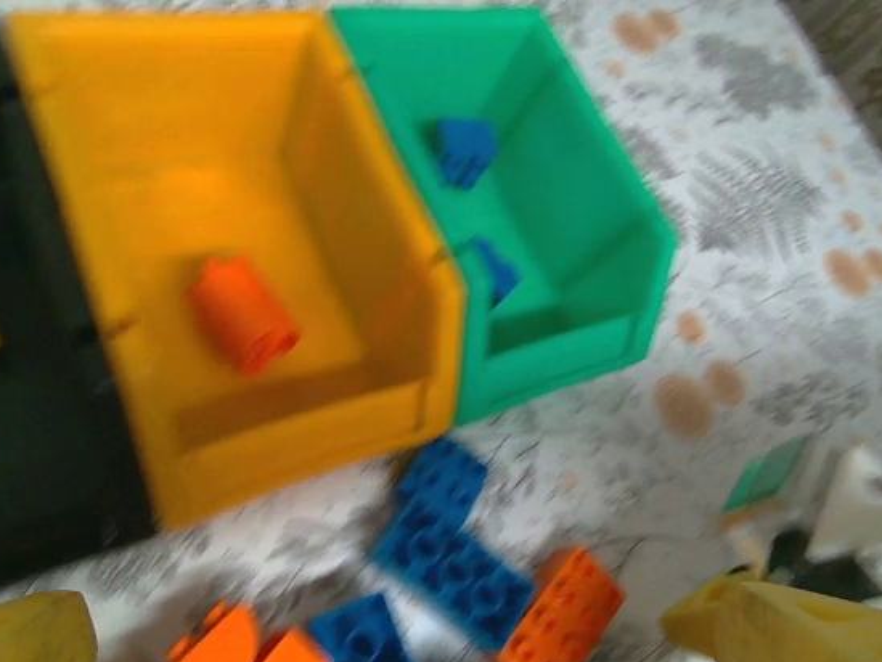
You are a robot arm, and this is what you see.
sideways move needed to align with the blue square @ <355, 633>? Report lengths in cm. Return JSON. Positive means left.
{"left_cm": 1.5}
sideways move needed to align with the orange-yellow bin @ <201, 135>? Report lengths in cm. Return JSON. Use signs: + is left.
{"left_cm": 8.9}
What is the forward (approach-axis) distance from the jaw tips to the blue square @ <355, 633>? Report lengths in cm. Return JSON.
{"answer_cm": 10.0}
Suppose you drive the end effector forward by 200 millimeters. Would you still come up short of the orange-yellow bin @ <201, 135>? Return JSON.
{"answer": true}
